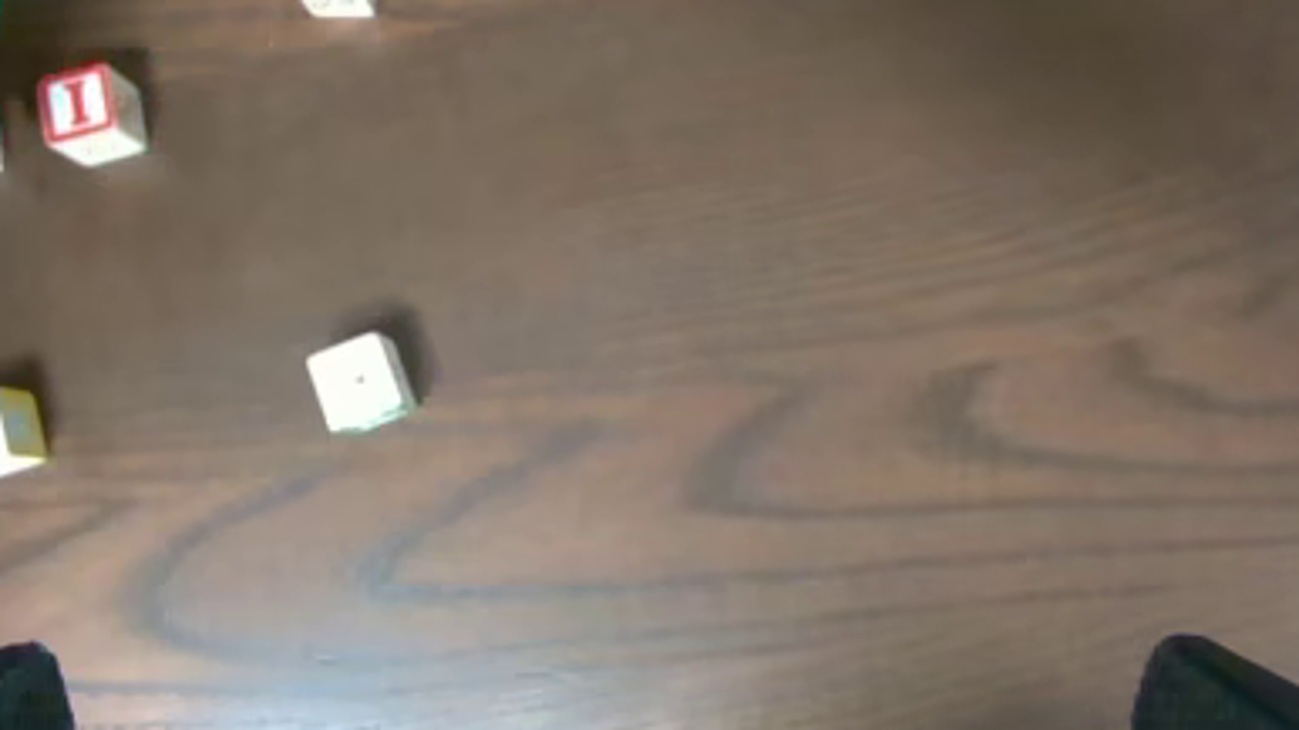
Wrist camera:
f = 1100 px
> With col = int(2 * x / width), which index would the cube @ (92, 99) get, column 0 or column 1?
Column 0
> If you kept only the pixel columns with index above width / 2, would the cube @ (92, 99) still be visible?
No
